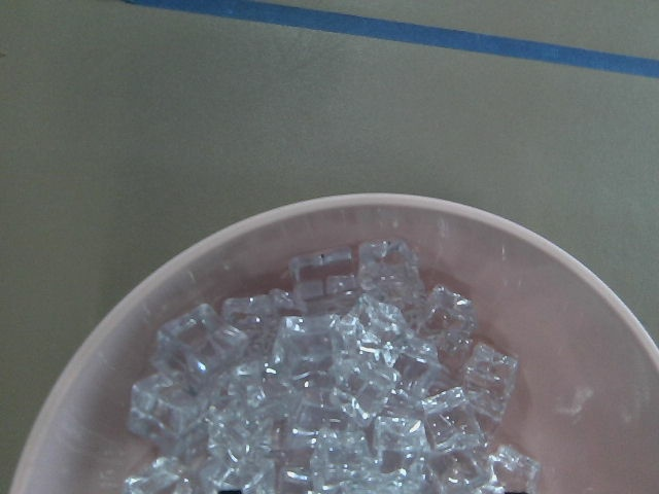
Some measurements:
Between point (x=479, y=78) and point (x=326, y=317), which is nearer the lens?
A. point (x=479, y=78)
B. point (x=326, y=317)
B. point (x=326, y=317)

Camera distance of point (x=525, y=431)?
A. 0.207 m
B. 0.090 m
C. 0.136 m
A. 0.207 m

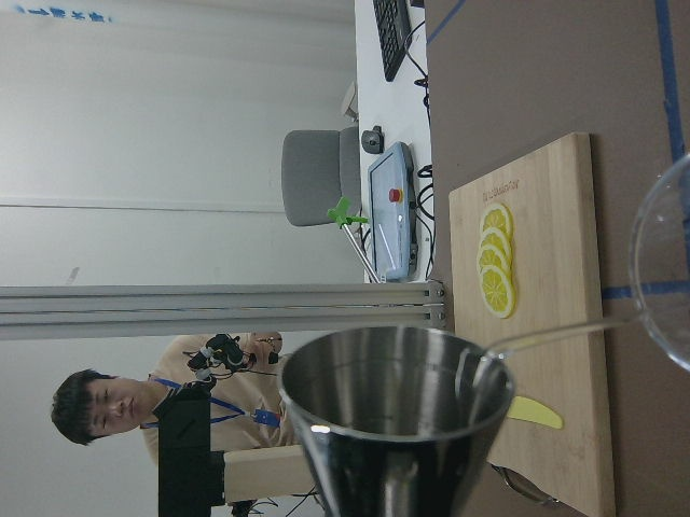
Between point (x=633, y=65) and point (x=519, y=79), which is nearer the lens?
A. point (x=633, y=65)
B. point (x=519, y=79)
A. point (x=633, y=65)

Camera distance of point (x=626, y=316)?
A. 0.657 m
B. 1.079 m
C. 0.400 m
C. 0.400 m

